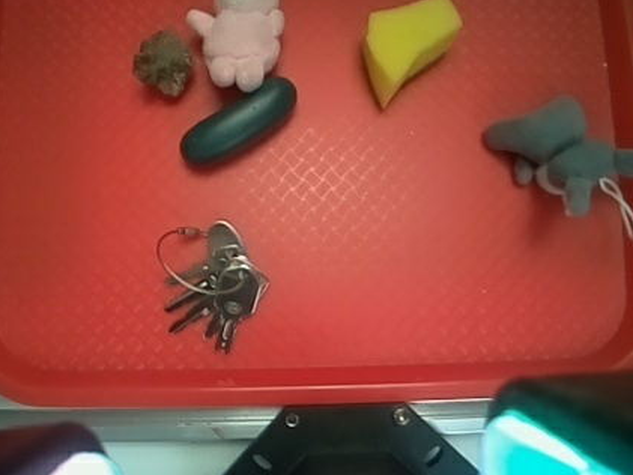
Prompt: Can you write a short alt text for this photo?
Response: Keys, soft toys and other small items spread out on a red tray, seen from above.

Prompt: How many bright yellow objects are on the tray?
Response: One

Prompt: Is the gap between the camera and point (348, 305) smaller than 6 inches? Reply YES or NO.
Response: NO.

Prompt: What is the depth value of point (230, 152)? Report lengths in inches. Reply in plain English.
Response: 11.2 inches or so.

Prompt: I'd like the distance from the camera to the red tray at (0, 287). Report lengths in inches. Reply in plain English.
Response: I'd estimate 11.0 inches.

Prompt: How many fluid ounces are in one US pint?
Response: 16 US fluid ounces

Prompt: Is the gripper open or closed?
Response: The gripper is open.

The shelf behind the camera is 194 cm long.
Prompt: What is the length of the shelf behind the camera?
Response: The shelf is 194 cm long.

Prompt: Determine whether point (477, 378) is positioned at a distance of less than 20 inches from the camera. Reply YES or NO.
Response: YES.

